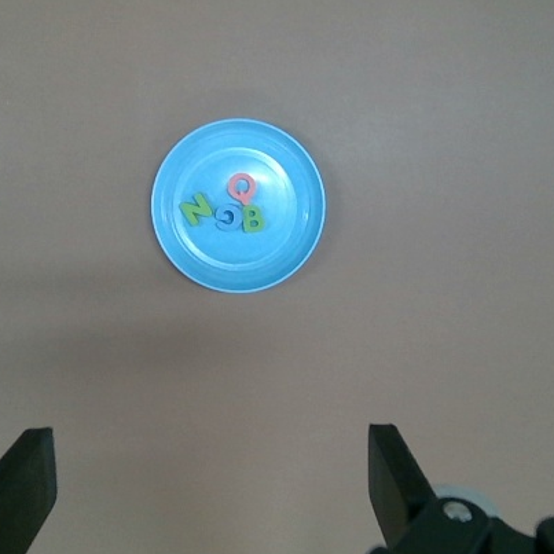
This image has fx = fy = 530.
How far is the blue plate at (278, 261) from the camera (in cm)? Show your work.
Actual span ≈ 19.7 cm
Opposite edges: (156, 233), (320, 178)
Apparent span = √((320 - 156)² + (233 - 178)²) = 173 px
Distance = focal length × actual span / apparent span = 530 × 19.7 / 173 = 60.4 cm
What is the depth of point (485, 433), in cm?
65.0
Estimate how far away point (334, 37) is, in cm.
60.8
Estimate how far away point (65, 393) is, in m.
0.650
